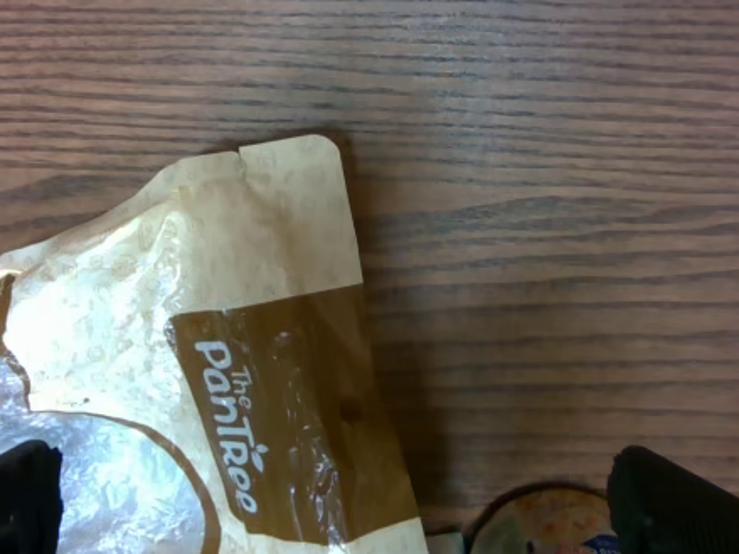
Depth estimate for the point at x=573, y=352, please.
0.192 meters

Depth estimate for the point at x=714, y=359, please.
0.192 meters

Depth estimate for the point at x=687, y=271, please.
0.184 meters

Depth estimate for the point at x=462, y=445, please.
0.203 meters

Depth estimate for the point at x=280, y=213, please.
0.149 meters

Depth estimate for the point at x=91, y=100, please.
0.172 meters

